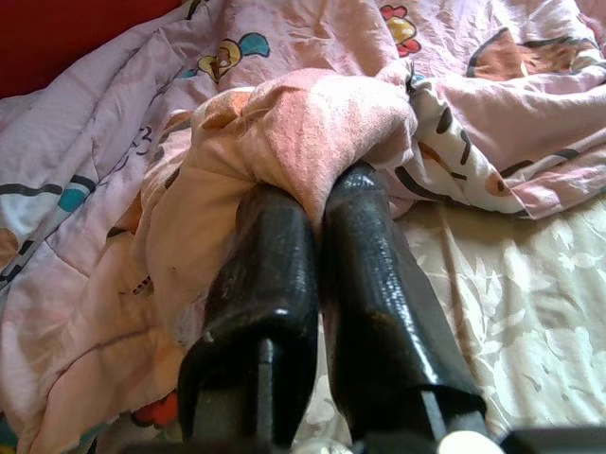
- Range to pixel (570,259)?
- About 36.6 centimetres from the camera.
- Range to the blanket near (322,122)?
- About 7.8 centimetres from the camera.
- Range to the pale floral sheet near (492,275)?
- About 35.9 centimetres from the camera.
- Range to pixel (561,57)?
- About 49.1 centimetres from the camera.
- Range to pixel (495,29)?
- About 55.4 centimetres from the camera.
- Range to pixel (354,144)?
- About 7.8 centimetres from the camera.
